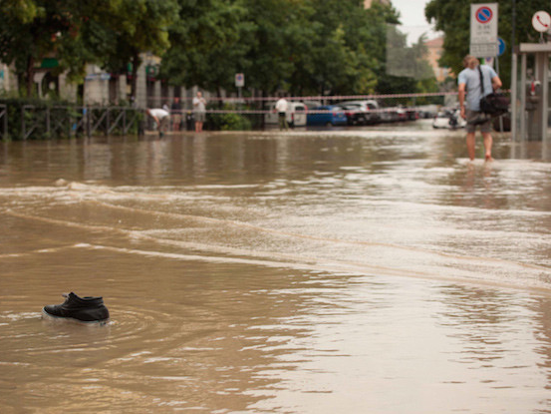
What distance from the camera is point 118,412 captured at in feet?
10.3

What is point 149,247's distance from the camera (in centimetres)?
682

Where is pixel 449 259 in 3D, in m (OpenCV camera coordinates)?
(1.03, 0.31, 6.22)

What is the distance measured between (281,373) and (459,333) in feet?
3.12

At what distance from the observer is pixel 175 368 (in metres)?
3.65

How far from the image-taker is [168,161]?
711 inches

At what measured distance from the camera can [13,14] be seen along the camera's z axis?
26180 mm

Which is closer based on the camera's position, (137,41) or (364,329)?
(364,329)

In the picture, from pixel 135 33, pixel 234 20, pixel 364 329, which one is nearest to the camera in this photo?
pixel 364 329

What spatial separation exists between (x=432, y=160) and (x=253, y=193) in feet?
24.9

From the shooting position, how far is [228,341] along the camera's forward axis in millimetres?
4075

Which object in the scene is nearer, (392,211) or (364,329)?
(364,329)

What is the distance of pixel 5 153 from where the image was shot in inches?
842

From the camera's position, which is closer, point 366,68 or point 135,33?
point 135,33

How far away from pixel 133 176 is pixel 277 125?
167ft

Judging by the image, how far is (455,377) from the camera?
3529 mm

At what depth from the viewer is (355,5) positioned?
255 ft

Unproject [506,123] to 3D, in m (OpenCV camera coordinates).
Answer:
(7.96, -2.88, 36.28)

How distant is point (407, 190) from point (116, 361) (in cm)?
796

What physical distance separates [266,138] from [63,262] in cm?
2751

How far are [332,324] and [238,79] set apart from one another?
48.8m

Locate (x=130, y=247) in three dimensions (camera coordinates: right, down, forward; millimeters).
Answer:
(-951, 267, 6825)

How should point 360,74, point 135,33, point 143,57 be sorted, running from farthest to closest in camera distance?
1. point 360,74
2. point 143,57
3. point 135,33
